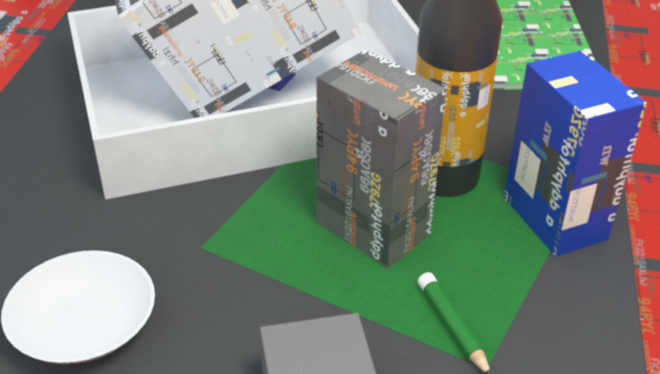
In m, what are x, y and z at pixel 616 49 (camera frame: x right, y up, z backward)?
(0.751, 0.361, -2.351)

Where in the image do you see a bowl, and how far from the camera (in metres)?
[78, 307], 0.793 metres

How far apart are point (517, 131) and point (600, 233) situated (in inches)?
4.94

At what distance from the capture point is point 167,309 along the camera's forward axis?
797mm

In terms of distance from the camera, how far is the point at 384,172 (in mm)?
770

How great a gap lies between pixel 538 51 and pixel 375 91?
0.431m

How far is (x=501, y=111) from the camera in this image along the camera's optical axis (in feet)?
3.388

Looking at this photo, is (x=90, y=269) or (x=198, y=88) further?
(x=198, y=88)

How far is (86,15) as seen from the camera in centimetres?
105.4

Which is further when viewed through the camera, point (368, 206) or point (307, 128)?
point (307, 128)

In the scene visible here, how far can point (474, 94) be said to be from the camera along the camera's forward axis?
0.838 m

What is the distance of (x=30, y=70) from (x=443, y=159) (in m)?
0.534

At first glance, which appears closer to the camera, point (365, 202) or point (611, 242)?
point (365, 202)

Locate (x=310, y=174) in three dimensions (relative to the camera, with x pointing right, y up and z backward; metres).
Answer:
(-0.020, 0.013, -0.942)

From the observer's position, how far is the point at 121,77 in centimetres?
107.8

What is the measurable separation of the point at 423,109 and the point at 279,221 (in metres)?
0.212

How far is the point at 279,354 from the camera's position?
0.687 m

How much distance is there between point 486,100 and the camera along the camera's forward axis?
2.808ft
